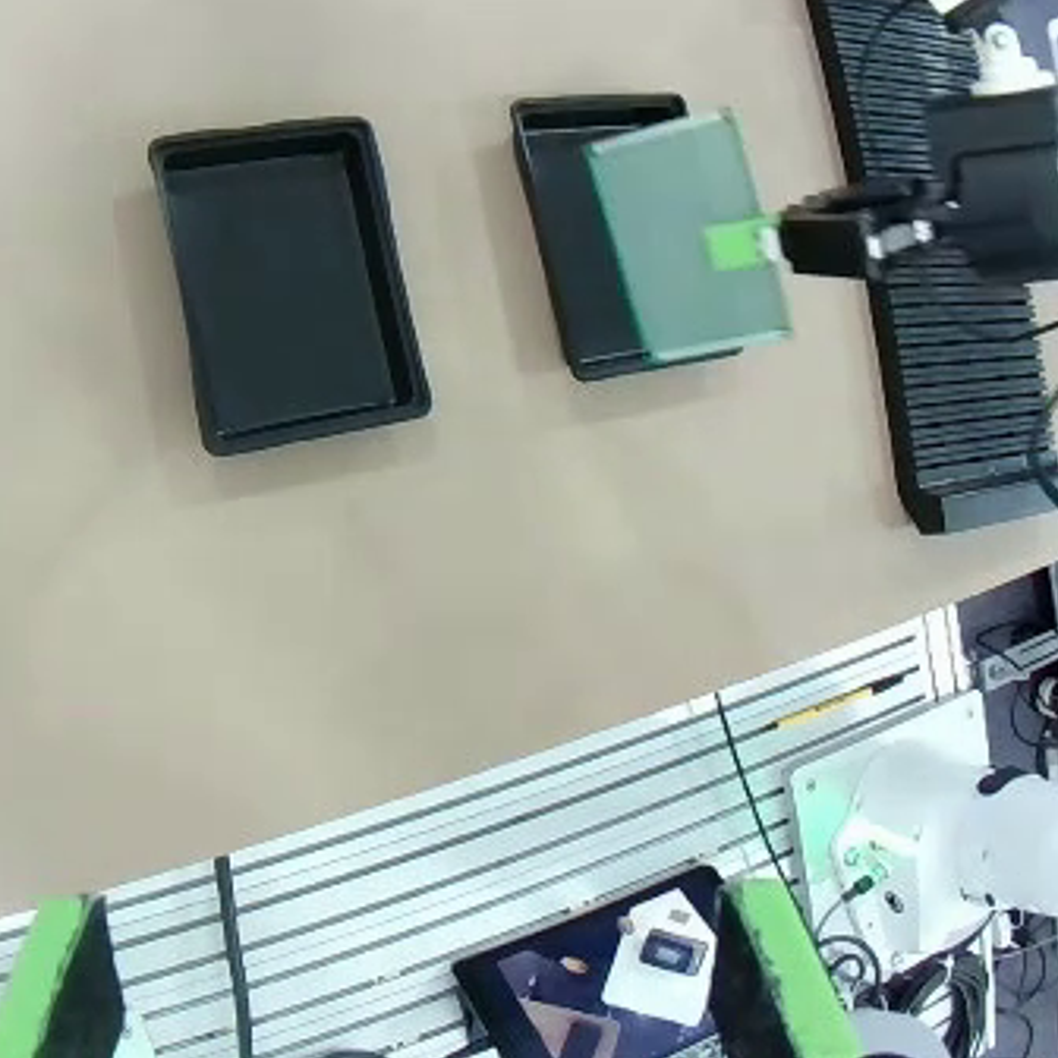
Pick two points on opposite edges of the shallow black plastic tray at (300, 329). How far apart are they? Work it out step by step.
Physical size ≈ 12.9 cm
Edge pixels: (184, 299), (394, 257)
Size in pixels = √((394 − 184)² + (299 − 257)²) = 214 px
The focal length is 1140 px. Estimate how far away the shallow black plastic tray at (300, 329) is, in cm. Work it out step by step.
Distance = focal length × physical size ÷ size in pixels = 1140 × 12.9 ÷ 214 = 68.7 cm
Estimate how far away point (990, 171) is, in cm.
42.7
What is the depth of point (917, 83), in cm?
82.0
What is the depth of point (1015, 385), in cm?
85.3
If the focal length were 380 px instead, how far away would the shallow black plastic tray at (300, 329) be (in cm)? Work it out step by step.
Distance = focal length × physical size ÷ size in pixels = 380 × 12.9 ÷ 214 = 22.9 cm
